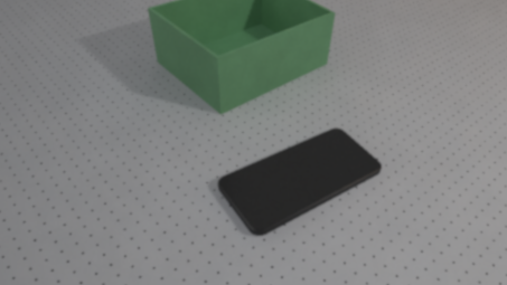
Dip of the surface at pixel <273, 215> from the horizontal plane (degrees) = 0
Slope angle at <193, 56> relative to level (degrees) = 90
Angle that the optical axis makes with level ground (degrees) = 43
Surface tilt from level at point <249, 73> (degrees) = 90
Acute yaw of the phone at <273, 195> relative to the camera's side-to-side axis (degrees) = 32
